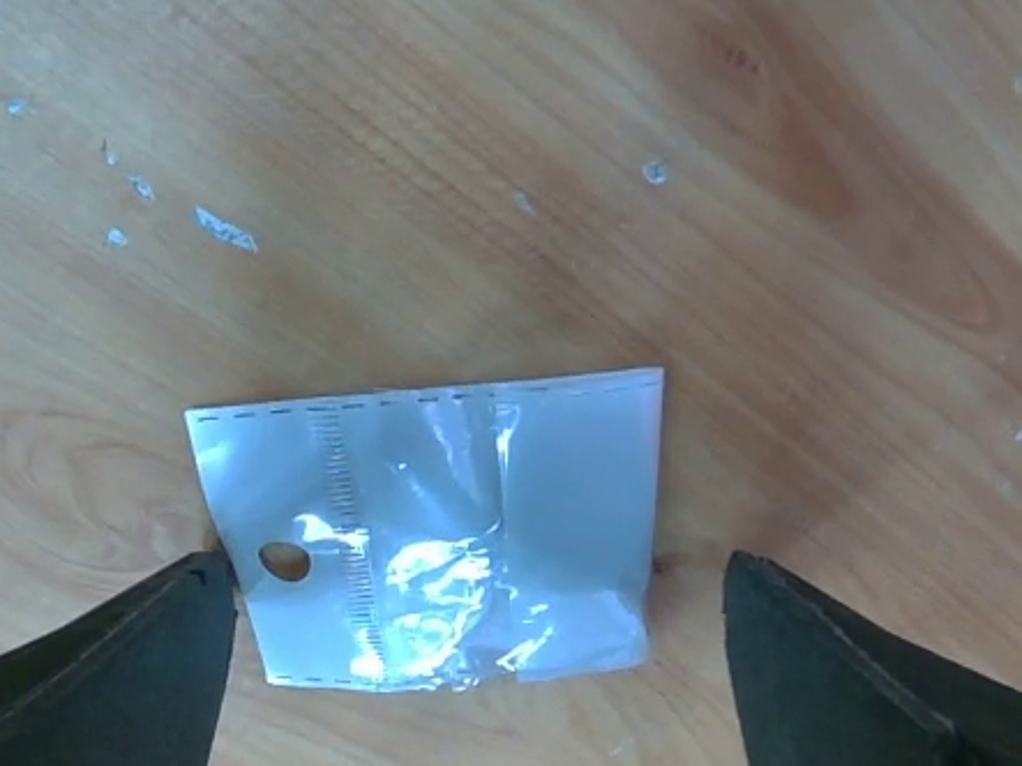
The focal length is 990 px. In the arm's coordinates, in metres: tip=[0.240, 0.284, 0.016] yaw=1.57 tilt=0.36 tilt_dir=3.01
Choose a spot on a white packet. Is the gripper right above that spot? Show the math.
White packet: pixel (457, 497)
Going straight down, the gripper lands at: (439, 575)
Gap right in the picture ≈ 0.004 m
Gap up in the picture ≈ 0.014 m
Picture right, in the arm's axes = (cos(yaw), sin(yaw)) = (cos(1.57), sin(1.57)) = (0.001, 1.000)
Picture up, in the arm's axes = (-sin(yaw), cos(yaw)) = (-1.000, 0.001)
Move = gap right · picture right + gap up · picture up = 0.004 · (0.001, 1.000) + 0.014 · (-1.000, 0.001) = (-0.014, 0.004) m
Target = tip + move = (0.240, 0.284) + (-0.014, 0.004) = (0.226, 0.288) m
Length of the move = √((-0.014)² + 0.004²) = 0.015 m
Lined up (within 0.02 m)? 0.015 < 0.02, so yes
